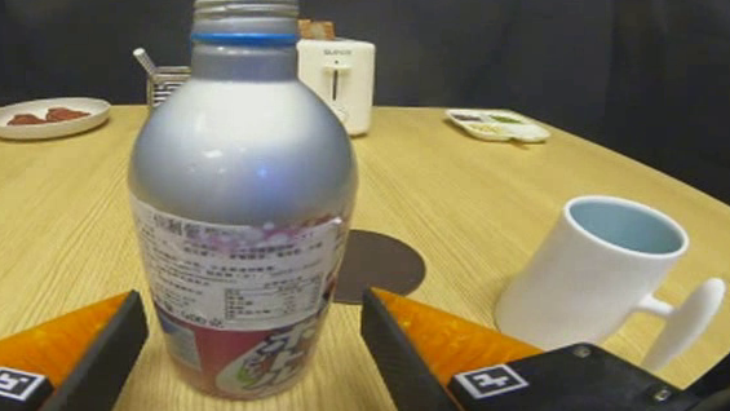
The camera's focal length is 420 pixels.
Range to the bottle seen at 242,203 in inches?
around 3.8 in
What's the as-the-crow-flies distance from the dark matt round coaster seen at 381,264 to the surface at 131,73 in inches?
around 25.3 in
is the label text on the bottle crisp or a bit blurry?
a bit blurry
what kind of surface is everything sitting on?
it's all on a light wooden table with a visible grain.
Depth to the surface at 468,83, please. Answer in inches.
around 30.1 in
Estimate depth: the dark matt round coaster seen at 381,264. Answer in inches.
around 10.1 in
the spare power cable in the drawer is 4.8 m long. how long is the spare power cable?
the spare power cable is 4.8 m long.
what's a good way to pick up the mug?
grip it by the handle, keeping it upright
